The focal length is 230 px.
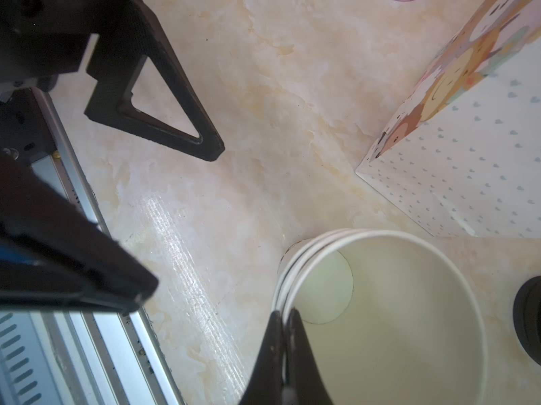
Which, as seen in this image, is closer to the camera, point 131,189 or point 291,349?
point 291,349

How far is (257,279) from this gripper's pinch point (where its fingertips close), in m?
0.151

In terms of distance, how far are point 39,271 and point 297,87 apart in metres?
0.275

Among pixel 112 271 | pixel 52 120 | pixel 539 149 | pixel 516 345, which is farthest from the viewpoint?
pixel 52 120

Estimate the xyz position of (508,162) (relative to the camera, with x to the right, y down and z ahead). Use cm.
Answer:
(13.9, -2.2, 12.3)

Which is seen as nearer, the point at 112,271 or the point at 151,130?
the point at 112,271

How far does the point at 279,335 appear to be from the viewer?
0.079 metres

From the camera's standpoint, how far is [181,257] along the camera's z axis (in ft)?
0.813

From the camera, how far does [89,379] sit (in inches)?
9.20

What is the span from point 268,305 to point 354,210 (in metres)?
0.133

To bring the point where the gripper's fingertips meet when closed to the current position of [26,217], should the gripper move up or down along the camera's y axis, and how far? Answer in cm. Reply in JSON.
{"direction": "up", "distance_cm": 4.4}

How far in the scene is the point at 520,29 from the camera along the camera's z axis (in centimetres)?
9.1

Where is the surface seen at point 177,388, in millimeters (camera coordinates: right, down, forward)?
(-88, 168, 233)

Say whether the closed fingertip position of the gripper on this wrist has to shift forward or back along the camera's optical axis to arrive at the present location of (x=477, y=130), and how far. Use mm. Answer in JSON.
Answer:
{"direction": "forward", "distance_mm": 24}

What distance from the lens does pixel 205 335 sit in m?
0.237

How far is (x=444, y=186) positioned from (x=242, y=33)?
11.09 inches

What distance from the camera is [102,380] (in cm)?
23.4

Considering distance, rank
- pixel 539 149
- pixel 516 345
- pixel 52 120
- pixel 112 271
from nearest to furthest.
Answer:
pixel 112 271, pixel 539 149, pixel 516 345, pixel 52 120

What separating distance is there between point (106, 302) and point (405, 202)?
25.2 centimetres

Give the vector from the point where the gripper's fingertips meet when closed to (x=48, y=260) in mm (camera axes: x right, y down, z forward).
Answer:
(-52, -35, -44)

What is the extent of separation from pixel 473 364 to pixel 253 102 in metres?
0.273

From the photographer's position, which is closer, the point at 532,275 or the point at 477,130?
the point at 477,130

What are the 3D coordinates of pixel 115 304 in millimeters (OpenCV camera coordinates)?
(-42, 26, 65)

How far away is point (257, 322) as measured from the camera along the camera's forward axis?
0.779 ft

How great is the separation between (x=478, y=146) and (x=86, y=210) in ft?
1.147

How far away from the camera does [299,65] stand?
0.278 meters

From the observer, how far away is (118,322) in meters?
0.242
